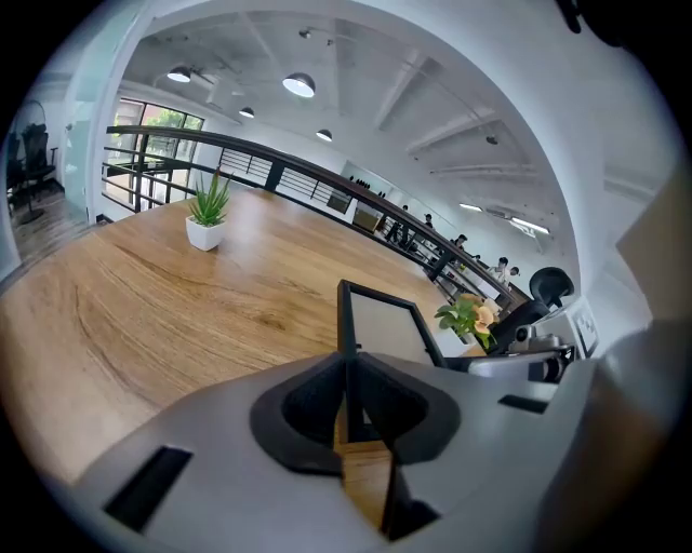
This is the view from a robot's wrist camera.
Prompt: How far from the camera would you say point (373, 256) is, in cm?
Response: Estimated at 63.0cm.

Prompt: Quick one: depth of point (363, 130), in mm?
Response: About 4038mm from the camera.

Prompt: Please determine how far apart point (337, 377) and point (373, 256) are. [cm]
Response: roughly 56.2cm

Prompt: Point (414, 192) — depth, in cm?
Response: Roughly 515.4cm from the viewpoint.

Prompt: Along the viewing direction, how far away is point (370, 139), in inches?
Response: About 167.8in.

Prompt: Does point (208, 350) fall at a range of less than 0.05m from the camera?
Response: No.

